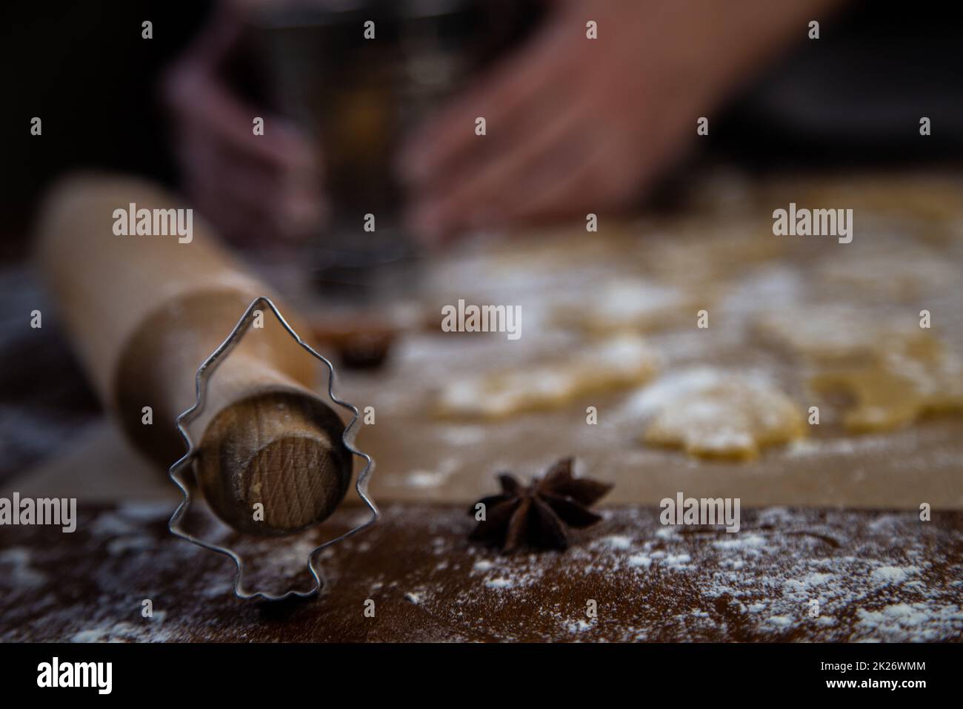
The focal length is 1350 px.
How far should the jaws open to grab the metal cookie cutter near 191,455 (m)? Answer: Roughly 0.040m.
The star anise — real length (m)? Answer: Roughly 0.034m.
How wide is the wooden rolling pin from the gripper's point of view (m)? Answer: Roughly 0.049m.
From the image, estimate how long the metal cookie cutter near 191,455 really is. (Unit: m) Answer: Roughly 0.060m.
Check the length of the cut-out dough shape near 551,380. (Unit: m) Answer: Roughly 0.067m.
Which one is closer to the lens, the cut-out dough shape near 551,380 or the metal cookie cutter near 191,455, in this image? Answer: The metal cookie cutter.
